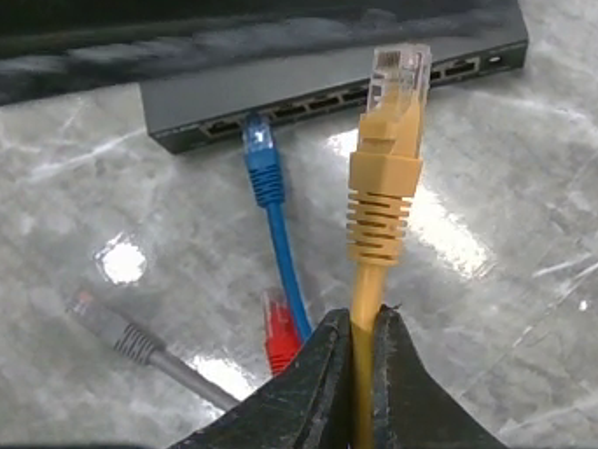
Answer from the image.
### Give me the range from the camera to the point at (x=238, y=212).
30.1 cm

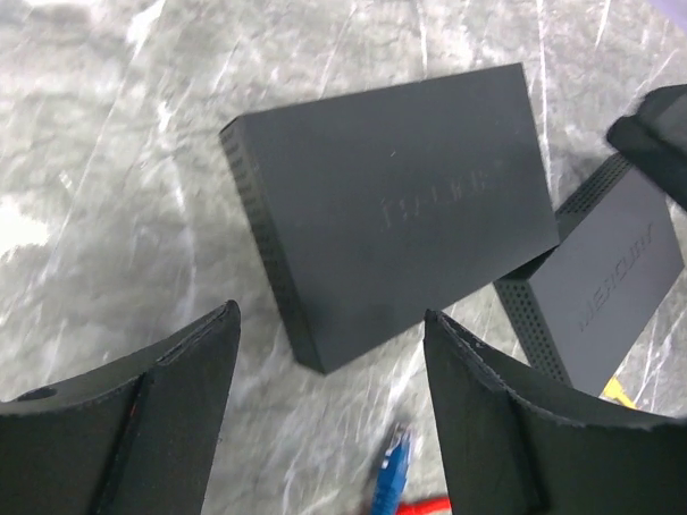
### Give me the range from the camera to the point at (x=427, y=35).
22.8 cm

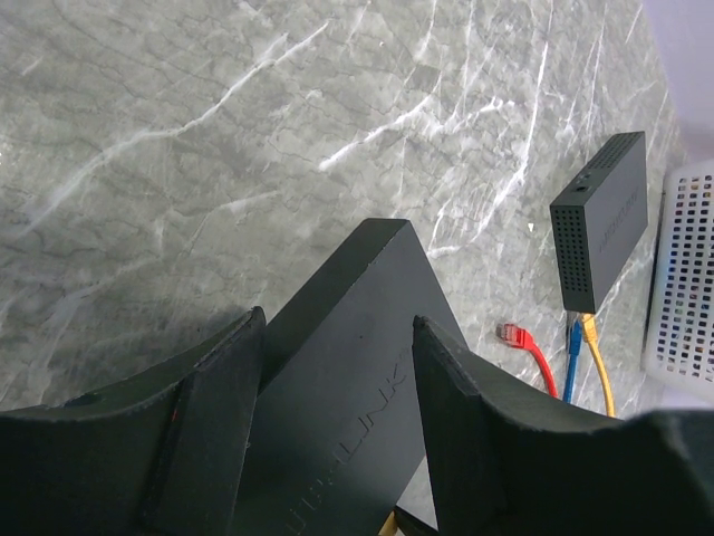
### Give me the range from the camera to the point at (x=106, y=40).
12.1 cm

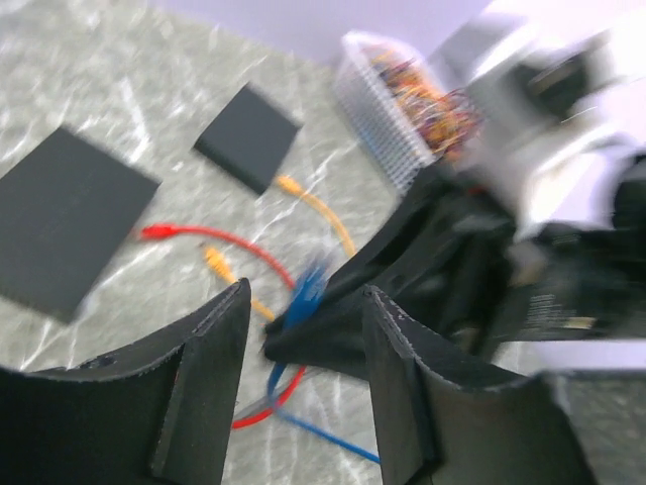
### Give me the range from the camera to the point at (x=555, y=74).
12.6 cm

